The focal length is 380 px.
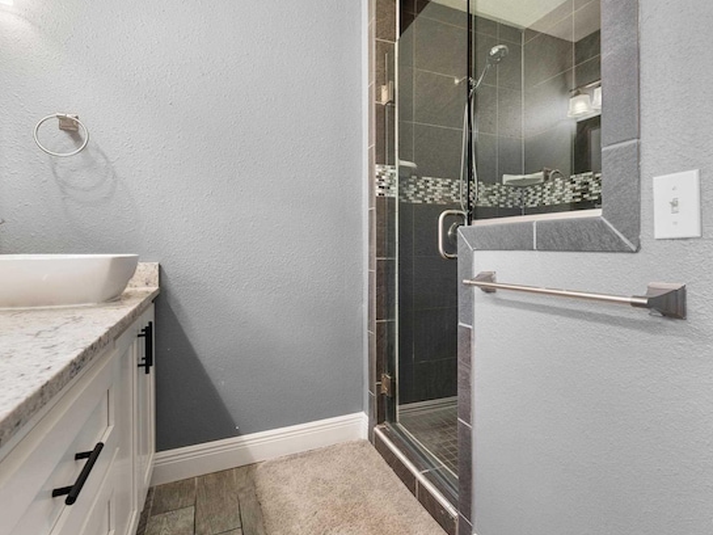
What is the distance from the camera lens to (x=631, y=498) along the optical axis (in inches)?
28.1

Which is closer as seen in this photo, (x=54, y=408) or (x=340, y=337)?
(x=54, y=408)

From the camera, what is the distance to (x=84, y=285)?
1.05m

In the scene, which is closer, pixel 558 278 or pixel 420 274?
pixel 558 278

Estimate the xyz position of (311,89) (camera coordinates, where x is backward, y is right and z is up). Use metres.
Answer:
(-1.84, -0.21, 0.85)

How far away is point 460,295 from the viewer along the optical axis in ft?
3.90

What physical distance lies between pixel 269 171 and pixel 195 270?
0.55 m

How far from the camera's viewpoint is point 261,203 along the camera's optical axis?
176 centimetres

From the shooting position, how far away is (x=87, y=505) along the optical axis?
0.70 meters

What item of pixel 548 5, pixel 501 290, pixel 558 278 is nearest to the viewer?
pixel 558 278

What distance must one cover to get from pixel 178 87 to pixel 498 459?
183cm

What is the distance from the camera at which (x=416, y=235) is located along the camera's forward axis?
1962mm

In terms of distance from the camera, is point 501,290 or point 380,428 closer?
point 501,290

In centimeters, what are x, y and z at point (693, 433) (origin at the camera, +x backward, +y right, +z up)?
(-62, 56, -28)

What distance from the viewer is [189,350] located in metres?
1.66

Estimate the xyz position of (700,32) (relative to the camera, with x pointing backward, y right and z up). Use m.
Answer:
(-0.61, 0.56, 0.38)

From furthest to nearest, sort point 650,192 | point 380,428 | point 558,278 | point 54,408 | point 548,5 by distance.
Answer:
1. point 380,428
2. point 548,5
3. point 558,278
4. point 650,192
5. point 54,408

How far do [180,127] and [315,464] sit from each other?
1.59 metres

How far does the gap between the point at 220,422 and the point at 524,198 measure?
62.1 inches

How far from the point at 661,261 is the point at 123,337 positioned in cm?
121

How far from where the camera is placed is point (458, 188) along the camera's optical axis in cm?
168

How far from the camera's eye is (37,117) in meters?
1.46

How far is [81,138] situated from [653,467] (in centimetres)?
201
